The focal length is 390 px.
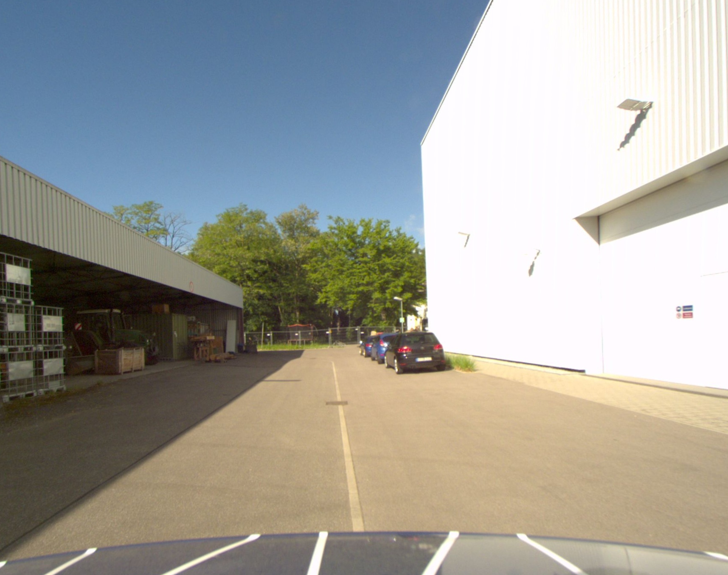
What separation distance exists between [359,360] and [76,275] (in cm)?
1517

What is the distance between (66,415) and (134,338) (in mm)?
11599

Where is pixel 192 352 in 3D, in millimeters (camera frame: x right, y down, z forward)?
(-11343, 4227, 24075)

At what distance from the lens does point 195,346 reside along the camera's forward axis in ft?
74.6

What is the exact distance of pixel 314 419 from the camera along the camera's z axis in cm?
738

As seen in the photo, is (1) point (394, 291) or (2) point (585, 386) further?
(1) point (394, 291)

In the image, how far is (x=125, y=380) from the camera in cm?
1299

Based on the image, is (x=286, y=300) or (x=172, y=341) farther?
(x=286, y=300)

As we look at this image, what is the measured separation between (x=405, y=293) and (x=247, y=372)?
28091 millimetres

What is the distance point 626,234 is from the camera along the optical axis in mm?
10777

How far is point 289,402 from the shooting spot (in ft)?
30.4

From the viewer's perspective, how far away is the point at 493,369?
14.5 m

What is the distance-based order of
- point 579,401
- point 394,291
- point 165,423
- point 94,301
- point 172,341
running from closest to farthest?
point 165,423 → point 579,401 → point 172,341 → point 94,301 → point 394,291

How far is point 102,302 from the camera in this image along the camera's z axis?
29.3 m

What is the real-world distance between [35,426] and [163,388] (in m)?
5.12

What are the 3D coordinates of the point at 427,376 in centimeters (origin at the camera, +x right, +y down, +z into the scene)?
(216, 311, 1352)

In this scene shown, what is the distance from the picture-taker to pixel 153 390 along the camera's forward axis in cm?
1085

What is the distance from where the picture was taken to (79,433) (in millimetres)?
5883

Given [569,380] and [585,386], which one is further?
[569,380]

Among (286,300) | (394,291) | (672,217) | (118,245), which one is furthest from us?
(286,300)

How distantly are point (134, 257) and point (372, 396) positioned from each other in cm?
1066

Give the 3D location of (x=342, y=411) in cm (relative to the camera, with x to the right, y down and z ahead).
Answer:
(-51, 279, 838)

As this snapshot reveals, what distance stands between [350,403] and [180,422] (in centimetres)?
399
